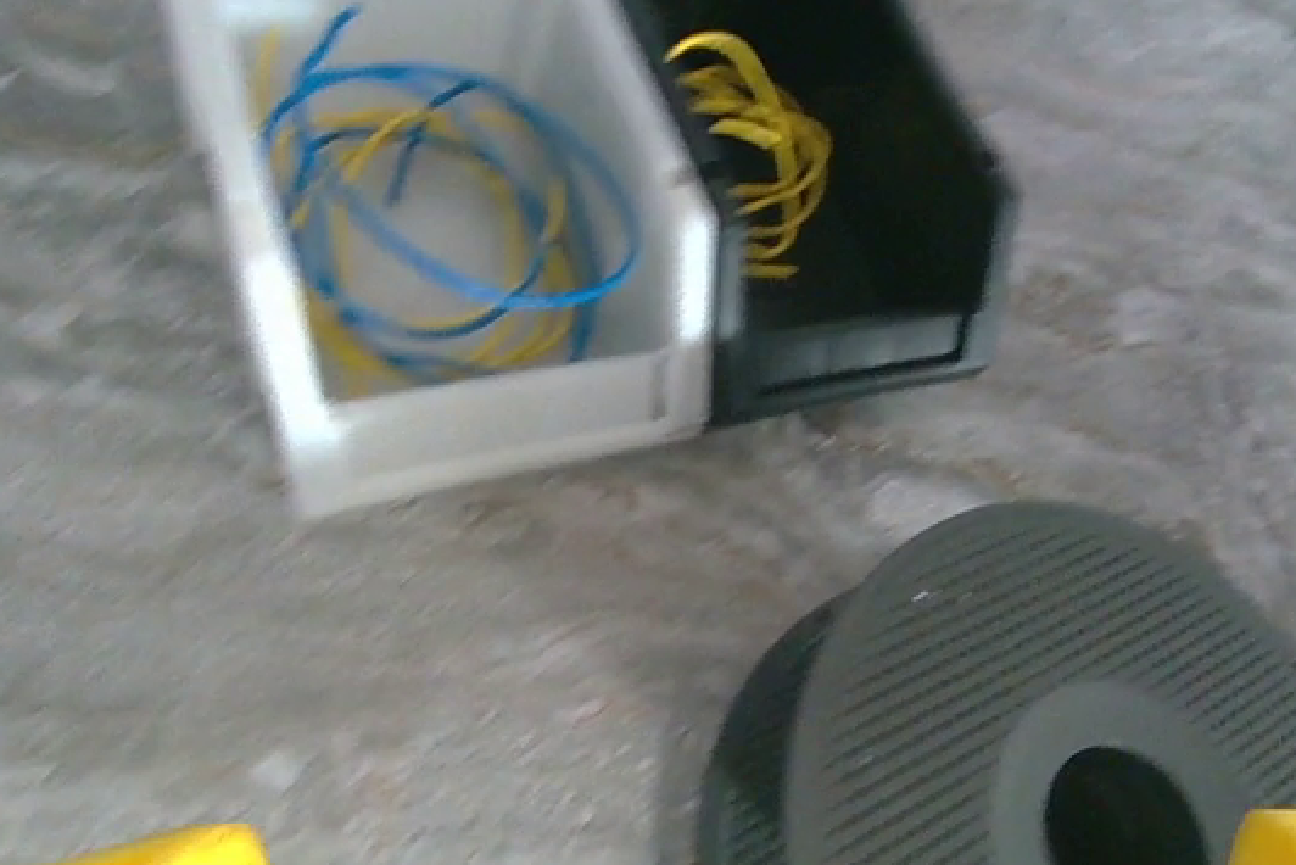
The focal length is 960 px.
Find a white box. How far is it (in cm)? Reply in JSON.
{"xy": [515, 6], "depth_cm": 32.4}
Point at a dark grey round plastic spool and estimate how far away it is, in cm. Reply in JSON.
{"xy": [1046, 671], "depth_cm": 26.2}
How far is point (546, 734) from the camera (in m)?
0.28
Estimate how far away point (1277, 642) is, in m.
0.30
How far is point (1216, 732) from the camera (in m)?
0.28
